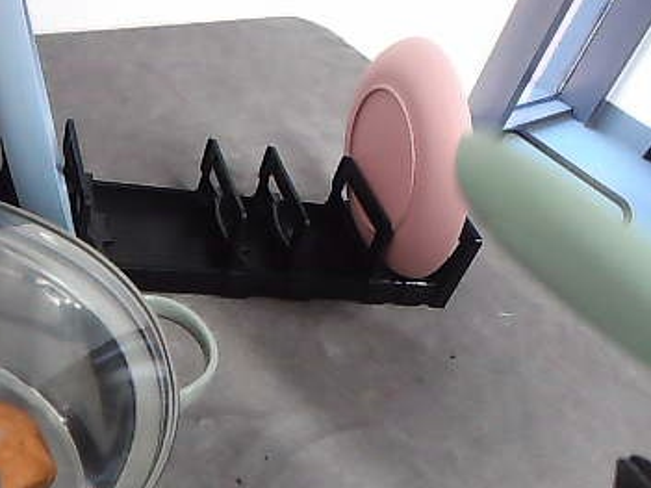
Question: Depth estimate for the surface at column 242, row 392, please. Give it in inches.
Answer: Close to 23.5 inches.

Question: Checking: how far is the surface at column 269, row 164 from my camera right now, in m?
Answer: The surface at column 269, row 164 sits about 0.735 metres away.

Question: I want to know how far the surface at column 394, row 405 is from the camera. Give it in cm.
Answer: That's 64.3 centimetres.

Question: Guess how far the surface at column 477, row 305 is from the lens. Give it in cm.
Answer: The camera is 79.3 centimetres from the surface at column 477, row 305.

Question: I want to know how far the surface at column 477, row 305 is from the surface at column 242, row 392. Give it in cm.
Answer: ~28.6 centimetres

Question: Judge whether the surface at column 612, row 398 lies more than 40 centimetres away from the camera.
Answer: yes

